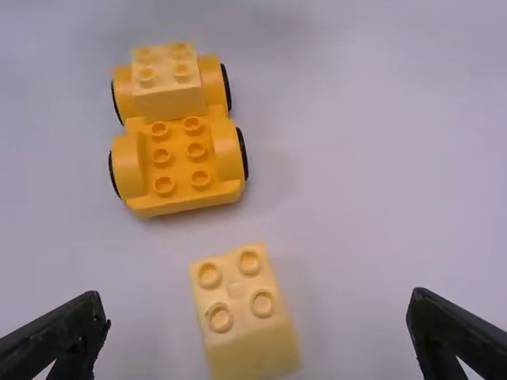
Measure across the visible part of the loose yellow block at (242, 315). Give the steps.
Real size ≈ 3.2 cm
Opposite edges: (200, 326), (286, 305)
Apparent size = √((286 - 200)² + (326 - 305)²) = 89 px
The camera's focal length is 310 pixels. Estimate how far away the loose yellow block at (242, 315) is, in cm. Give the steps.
Depth = focal length · real size / apparent size = 310 · 3.2 / 89 = 11.1 cm
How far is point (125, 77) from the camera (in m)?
0.158
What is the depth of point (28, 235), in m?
0.147
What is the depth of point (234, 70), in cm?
20.8
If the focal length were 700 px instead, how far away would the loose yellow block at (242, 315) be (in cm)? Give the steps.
Depth = focal length · real size / apparent size = 700 · 3.2 / 89 = 25.2 cm
